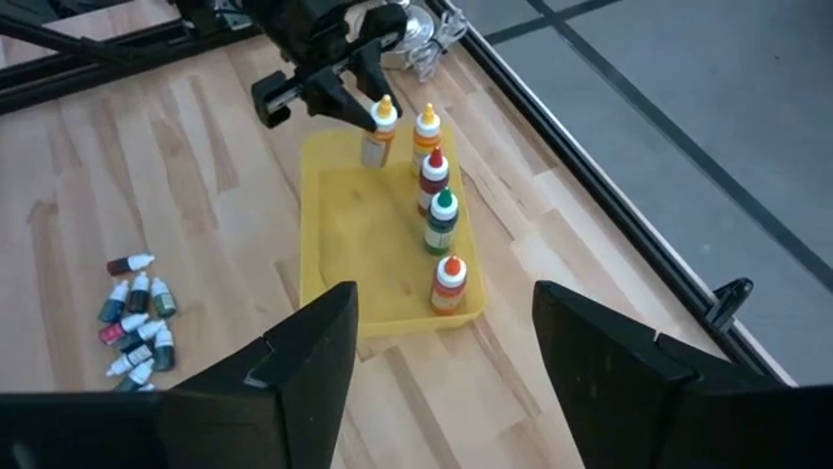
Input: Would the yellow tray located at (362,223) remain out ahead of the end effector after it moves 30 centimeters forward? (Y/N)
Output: Y
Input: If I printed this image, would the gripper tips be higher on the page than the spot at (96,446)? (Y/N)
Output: Y
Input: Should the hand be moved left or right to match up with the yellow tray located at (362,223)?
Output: left
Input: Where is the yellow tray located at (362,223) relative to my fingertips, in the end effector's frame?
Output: left: 7.6 centimeters, down: 12.4 centimeters, forward: 40.9 centimeters
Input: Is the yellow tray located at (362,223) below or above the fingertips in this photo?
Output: above
